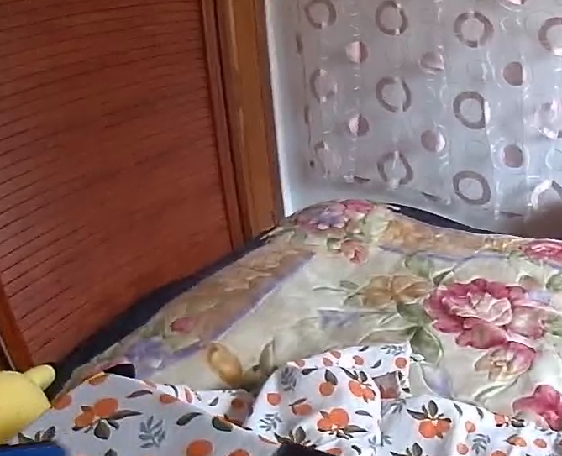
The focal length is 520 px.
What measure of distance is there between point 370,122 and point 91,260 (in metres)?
1.412

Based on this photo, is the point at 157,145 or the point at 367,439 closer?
the point at 367,439

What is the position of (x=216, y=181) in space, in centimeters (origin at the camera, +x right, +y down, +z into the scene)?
(-16.8, -12.4, 134.5)

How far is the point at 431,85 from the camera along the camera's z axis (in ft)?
6.323

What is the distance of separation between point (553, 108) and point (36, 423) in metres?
1.861

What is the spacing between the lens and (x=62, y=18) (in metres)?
0.906

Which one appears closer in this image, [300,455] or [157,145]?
[300,455]

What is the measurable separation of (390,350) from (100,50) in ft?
2.738

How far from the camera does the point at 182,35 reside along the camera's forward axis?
3.861 ft

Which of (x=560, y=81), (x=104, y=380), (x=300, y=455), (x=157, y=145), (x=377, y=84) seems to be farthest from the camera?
(x=377, y=84)

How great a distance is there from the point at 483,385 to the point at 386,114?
4.926 ft

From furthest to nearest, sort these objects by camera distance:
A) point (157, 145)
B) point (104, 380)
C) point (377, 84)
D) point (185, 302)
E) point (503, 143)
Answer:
point (377, 84)
point (503, 143)
point (157, 145)
point (185, 302)
point (104, 380)

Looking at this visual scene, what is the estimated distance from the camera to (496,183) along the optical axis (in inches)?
74.98

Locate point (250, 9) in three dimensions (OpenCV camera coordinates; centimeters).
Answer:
(-15.9, -95.5, 210.7)

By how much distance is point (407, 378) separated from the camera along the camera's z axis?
797mm

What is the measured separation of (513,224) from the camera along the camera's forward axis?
191.4 centimetres

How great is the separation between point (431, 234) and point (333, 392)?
771 mm

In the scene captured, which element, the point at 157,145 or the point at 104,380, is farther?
the point at 157,145

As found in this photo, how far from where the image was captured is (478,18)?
5.661 feet

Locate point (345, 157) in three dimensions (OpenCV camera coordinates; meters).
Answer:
(0.272, -0.313, 2.254)

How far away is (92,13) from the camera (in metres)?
0.961

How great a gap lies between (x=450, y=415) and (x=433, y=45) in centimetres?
158.5

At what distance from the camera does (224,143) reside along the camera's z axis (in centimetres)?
134.0
